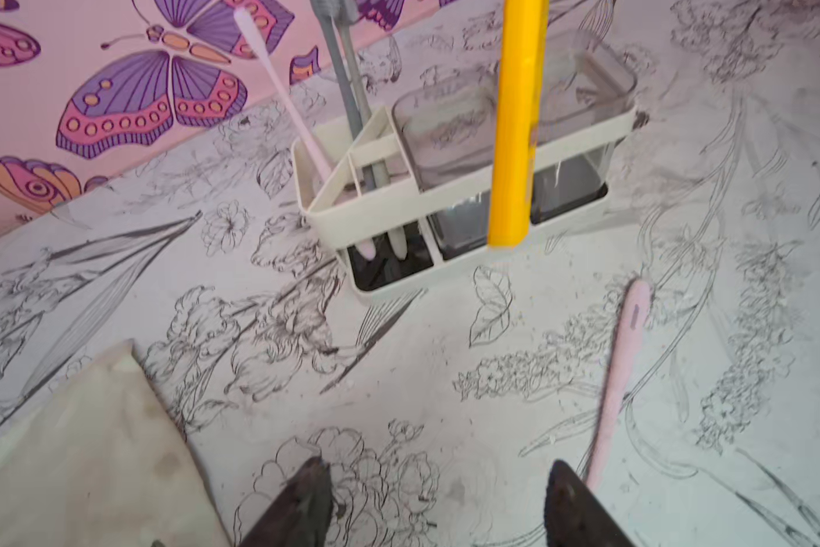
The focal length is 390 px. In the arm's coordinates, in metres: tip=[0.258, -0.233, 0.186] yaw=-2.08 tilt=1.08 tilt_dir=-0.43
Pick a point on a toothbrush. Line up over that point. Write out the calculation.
Toothbrush: at (279, 88)
Spot straight below the gripper: (482, 520)
Offset right in the picture ~ -0.105 m
Offset up in the picture ~ 0.214 m
Picture right, in the arm's axes = (cos(yaw), sin(yaw)) = (cos(-2.08), sin(-2.08)) = (-0.487, -0.873)
Picture up, in the arm's axes = (-sin(yaw), cos(yaw)) = (0.873, -0.487)
Move = offset right * picture right + offset up * picture up = -0.105 * (-0.487, -0.873) + 0.214 * (0.873, -0.487) = (0.238, -0.013) m
Target = tip + move = (0.258, -0.233) + (0.238, -0.013) = (0.496, -0.246) m
Distance to move = sqrt(0.238**2 + (-0.013)**2) = 0.238 m
Already lined up (within 0.02 m)? 0.238 >= 0.02, so no
